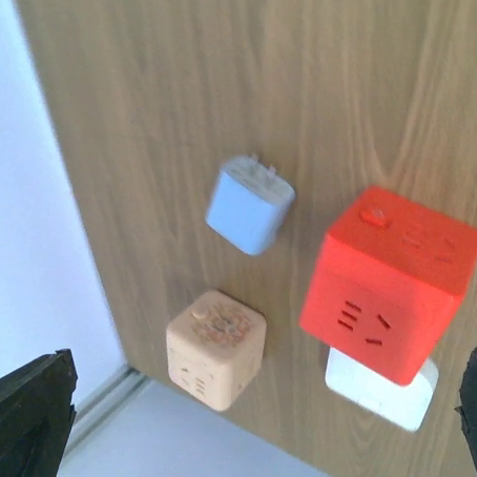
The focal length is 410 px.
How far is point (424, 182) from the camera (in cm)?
19.9
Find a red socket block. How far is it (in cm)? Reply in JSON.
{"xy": [396, 261], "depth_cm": 16.5}
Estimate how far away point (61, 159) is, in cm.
37.6
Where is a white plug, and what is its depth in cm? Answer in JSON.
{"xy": [398, 403], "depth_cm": 25.1}
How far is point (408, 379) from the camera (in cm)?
18.5
